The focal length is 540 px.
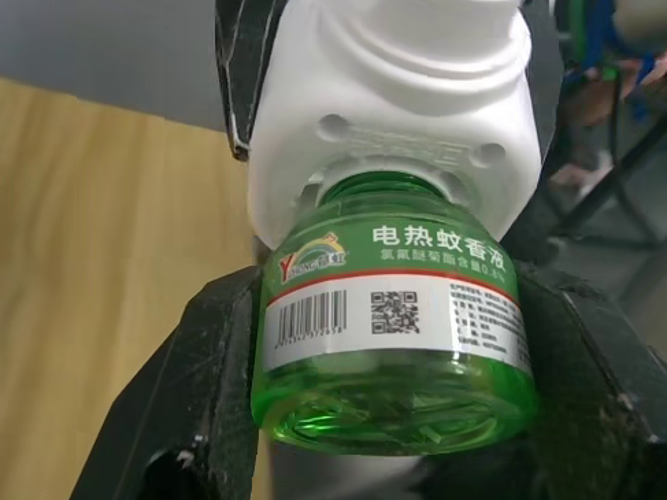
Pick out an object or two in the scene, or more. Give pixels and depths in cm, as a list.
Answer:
- green bottle (393, 325): 6.6 cm

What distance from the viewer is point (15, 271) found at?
39.7 cm

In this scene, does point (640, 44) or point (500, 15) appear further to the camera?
point (640, 44)

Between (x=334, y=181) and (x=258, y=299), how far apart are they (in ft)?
0.08

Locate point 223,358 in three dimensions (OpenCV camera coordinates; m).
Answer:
(-0.014, 0.013, 0.068)

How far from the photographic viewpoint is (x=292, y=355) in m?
0.07

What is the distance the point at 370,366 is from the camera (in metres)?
0.07

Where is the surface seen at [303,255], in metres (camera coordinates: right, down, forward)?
(-0.004, 0.001, 0.077)

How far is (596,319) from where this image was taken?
7.0cm

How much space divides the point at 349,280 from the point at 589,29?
0.29 metres

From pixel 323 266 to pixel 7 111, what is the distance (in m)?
0.54

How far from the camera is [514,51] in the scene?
8.1 centimetres

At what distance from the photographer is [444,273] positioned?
7.1cm

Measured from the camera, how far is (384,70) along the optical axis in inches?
3.11

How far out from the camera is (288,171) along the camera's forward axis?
0.09 metres

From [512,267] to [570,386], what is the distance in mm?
21

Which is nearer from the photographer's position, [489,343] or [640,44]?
[489,343]

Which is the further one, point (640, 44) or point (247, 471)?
point (640, 44)
